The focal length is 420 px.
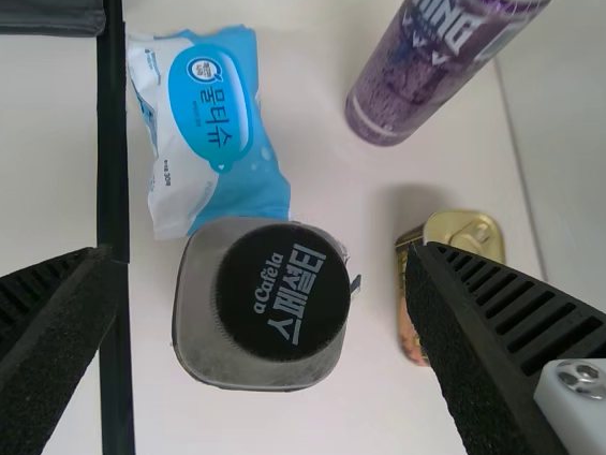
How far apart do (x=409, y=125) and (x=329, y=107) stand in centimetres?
6.6

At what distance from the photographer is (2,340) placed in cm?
7.4

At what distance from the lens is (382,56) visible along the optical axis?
0.255 meters

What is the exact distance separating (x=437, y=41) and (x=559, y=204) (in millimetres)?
185

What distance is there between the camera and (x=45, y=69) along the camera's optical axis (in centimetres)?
28.2

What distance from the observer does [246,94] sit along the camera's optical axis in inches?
9.85

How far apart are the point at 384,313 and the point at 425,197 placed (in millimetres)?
95

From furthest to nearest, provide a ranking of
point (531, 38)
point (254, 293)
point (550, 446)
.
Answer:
point (531, 38) > point (254, 293) > point (550, 446)

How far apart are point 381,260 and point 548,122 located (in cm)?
17.1

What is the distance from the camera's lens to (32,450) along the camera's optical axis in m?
0.075

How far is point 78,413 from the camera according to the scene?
24.1cm

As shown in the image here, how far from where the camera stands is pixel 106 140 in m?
0.281

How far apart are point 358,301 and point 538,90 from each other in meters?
0.220

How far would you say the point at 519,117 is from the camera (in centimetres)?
35.3

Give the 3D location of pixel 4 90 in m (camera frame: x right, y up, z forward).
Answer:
(-0.199, 0.091, 0.273)

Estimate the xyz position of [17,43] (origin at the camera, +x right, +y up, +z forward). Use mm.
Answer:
(-196, 127, 282)

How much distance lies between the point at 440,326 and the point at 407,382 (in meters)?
0.216

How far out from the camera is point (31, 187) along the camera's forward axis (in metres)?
0.264

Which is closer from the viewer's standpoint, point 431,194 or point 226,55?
point 226,55

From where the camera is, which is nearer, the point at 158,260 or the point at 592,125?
the point at 158,260

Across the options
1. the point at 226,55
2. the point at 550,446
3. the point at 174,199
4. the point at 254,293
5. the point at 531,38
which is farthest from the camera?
the point at 531,38

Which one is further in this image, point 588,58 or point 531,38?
point 531,38

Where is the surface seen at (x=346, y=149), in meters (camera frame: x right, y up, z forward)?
(0.033, 0.058, 0.319)
